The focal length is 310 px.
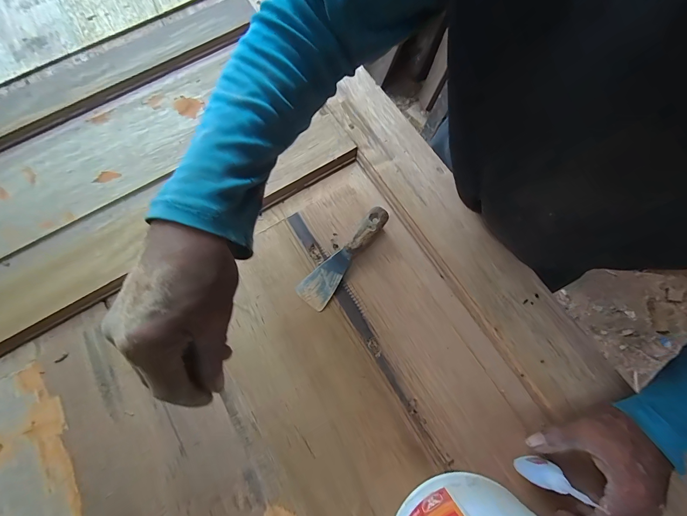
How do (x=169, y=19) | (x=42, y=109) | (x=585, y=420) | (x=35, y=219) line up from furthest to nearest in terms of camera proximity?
(x=169, y=19) → (x=42, y=109) → (x=35, y=219) → (x=585, y=420)

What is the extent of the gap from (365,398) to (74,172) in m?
0.550

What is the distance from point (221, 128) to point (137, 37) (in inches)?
21.17

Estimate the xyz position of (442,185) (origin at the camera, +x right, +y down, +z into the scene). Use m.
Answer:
(0.148, -0.108, 0.464)

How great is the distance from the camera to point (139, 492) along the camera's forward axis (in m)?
0.358

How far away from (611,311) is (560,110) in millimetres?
1447

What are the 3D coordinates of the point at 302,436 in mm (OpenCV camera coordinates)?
(-49, 214, 371)

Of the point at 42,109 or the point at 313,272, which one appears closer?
the point at 313,272

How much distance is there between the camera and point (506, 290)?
0.421 metres

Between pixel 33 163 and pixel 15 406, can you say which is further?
pixel 33 163

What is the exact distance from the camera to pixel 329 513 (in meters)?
0.350

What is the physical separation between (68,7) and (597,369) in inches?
41.96

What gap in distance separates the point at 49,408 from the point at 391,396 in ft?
1.400

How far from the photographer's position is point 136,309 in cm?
18.9

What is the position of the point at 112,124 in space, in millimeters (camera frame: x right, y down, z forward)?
(-379, -219, 509)

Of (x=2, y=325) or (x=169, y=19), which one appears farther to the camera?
(x=169, y=19)

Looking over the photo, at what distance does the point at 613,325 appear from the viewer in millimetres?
1265

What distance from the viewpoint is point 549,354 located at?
0.392 m

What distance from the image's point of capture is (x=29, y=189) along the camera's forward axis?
18.73 inches

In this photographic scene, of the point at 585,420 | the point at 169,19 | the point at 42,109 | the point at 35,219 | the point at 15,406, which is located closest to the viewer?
the point at 585,420

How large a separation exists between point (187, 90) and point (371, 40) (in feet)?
1.269

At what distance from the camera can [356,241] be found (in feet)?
1.389

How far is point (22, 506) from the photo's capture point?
1.168 ft
